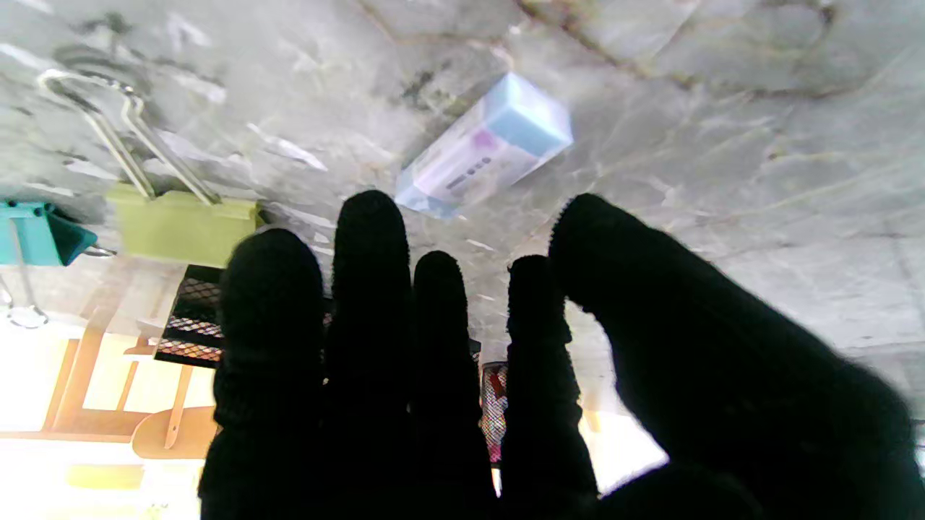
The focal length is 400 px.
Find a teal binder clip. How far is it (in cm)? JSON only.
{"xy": [56, 239], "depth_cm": 16.2}
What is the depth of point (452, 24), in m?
0.077
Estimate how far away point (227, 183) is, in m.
0.136
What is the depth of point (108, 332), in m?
0.424
